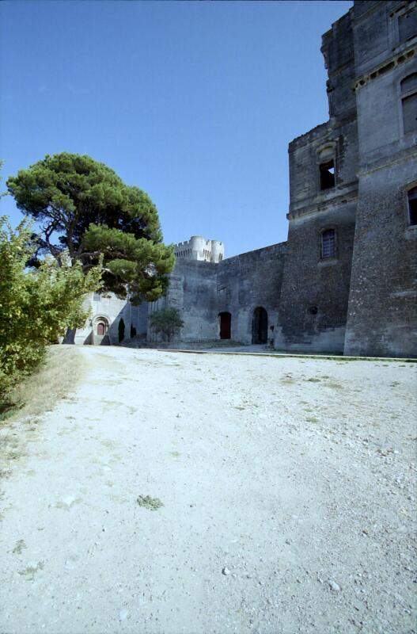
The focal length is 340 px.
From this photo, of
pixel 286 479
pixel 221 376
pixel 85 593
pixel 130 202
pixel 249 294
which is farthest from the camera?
pixel 249 294

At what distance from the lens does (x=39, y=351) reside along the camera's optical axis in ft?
20.7

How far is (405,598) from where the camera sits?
2262mm

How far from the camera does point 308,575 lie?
241 cm

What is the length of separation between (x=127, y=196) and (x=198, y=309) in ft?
34.2

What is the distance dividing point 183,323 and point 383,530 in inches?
834

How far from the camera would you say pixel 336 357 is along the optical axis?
1078 centimetres

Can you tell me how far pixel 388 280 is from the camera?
486 inches

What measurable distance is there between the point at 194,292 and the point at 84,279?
1896 centimetres

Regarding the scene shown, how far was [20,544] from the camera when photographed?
7.90 feet

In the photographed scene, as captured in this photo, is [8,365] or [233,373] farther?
[233,373]

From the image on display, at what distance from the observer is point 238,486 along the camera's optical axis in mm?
3363

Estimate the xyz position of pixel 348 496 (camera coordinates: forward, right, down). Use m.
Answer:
(3.32, 1.37, 1.76)

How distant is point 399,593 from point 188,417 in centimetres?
315

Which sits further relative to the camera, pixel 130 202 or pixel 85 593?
pixel 130 202

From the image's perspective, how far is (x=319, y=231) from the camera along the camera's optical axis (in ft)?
53.7

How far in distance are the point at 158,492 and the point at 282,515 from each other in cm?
113

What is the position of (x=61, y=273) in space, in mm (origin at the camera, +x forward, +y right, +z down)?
(5477, -2379, -697)

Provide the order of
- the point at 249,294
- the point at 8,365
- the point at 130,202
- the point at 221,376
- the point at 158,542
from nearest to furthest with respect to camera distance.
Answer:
the point at 158,542, the point at 8,365, the point at 221,376, the point at 130,202, the point at 249,294

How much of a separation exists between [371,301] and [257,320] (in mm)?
10317

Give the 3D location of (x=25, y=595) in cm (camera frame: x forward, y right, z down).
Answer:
(206, -111, 169)

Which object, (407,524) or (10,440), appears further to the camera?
(10,440)

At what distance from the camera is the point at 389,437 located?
14.8 feet
